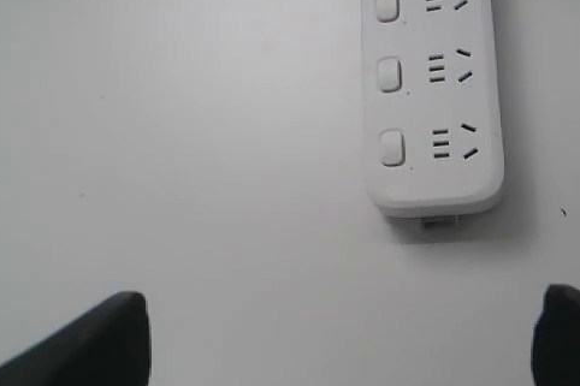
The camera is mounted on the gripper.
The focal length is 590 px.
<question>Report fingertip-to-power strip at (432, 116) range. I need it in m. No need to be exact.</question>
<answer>roughly 0.21 metres</answer>
